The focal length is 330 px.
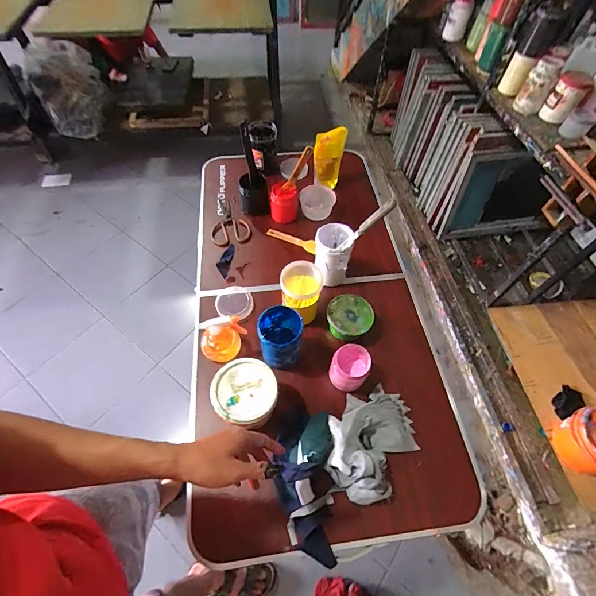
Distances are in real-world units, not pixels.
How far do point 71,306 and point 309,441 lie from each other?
1.499 meters

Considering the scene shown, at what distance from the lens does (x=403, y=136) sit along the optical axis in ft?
6.477

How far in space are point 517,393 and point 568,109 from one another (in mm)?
1098

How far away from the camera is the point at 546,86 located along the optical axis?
118.0 cm

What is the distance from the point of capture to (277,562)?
110.2 cm

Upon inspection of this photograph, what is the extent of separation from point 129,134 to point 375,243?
6.178 feet

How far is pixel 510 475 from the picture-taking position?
1221 mm

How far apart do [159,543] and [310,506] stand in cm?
85.3

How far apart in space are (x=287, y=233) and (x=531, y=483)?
4.069 feet

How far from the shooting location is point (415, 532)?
62.7cm

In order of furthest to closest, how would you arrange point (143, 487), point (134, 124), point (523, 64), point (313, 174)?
point (134, 124), point (523, 64), point (313, 174), point (143, 487)

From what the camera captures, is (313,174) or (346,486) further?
(313,174)

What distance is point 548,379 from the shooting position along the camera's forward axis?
4.492 feet

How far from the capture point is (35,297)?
64.14 inches

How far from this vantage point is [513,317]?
1.561 metres

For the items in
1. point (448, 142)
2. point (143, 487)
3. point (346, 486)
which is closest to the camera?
point (346, 486)

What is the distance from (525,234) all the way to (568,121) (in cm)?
72.9

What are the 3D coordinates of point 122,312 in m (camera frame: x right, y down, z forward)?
(-0.871, 0.072, 1.618)

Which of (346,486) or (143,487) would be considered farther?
(143,487)

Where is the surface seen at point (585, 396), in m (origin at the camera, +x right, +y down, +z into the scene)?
(1.167, 0.399, 1.324)

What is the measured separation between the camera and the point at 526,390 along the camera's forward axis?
4.458 ft

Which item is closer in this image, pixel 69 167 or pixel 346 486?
pixel 346 486

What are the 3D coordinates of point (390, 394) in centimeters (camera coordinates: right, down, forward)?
(21.4, 22.3, 75.9)
